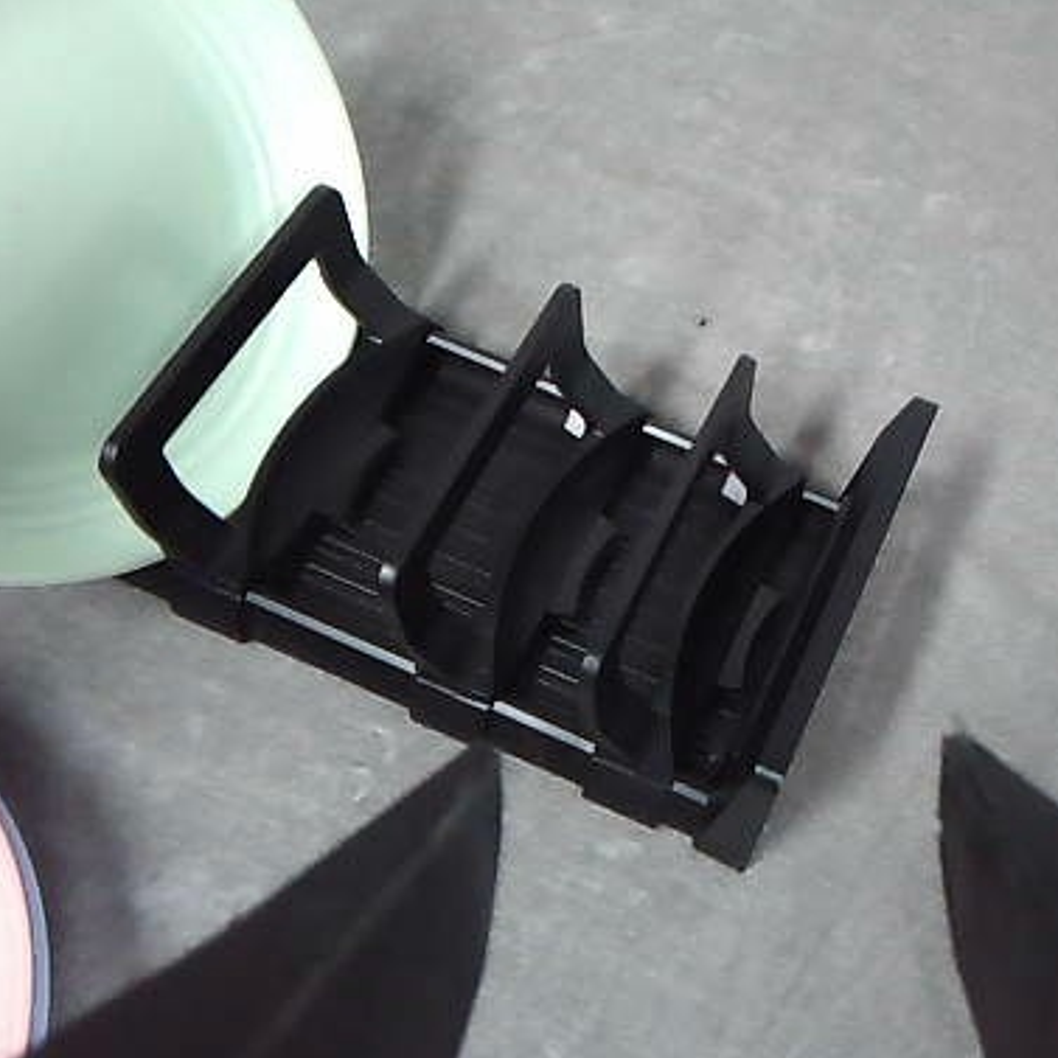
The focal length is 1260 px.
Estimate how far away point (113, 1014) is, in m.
0.076
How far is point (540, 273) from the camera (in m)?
0.450
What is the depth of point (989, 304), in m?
0.462
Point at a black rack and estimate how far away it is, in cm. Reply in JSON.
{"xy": [717, 582], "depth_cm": 37.0}
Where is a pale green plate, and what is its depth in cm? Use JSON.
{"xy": [74, 102], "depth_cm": 35.5}
